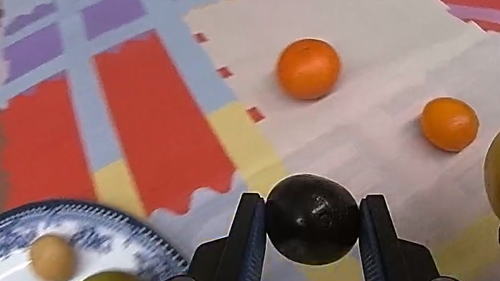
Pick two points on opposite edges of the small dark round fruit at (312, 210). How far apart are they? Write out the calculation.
Physical span ≈ 2.6 cm
Endpoints: (312, 174), (312, 265)
Span in the image = 265 − 174 = 91 px
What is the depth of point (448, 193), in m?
0.23
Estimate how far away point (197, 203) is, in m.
0.23
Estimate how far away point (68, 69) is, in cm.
32.6
